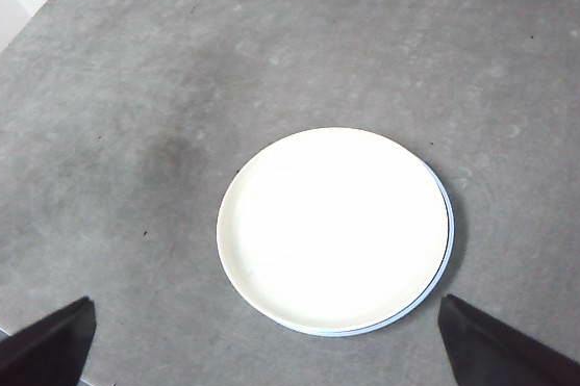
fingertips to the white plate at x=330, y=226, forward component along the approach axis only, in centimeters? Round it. Only counting the approach direction, the white plate at x=330, y=226 is forward of the fingertip plane by 30 centimeters.
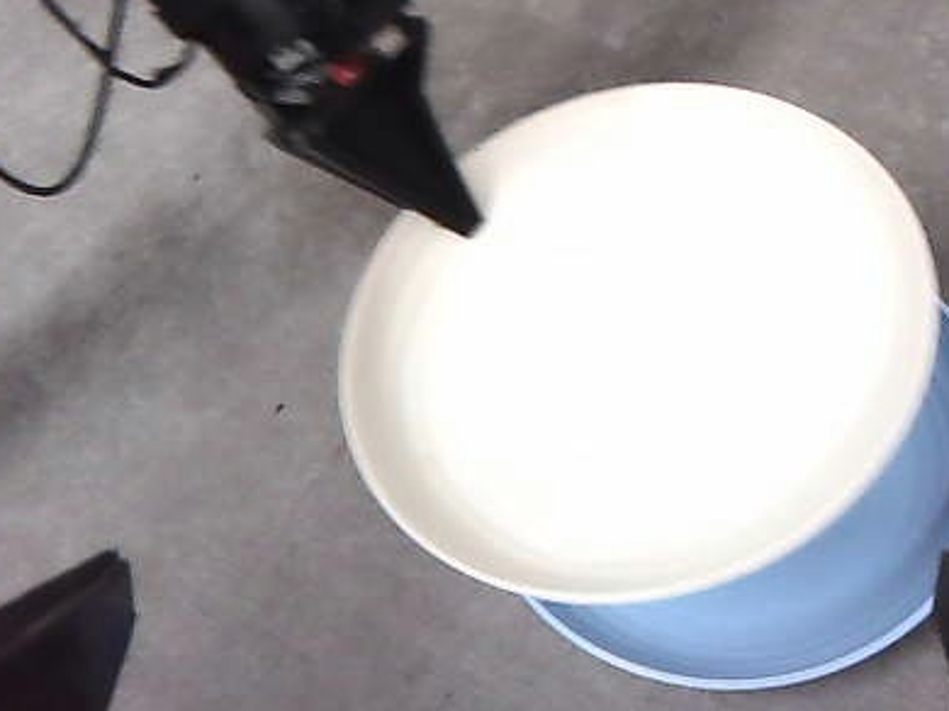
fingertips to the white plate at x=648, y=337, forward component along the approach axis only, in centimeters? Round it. Only counting the approach direction, the white plate at x=648, y=337 is forward of the fingertip plane by 25 centimeters.
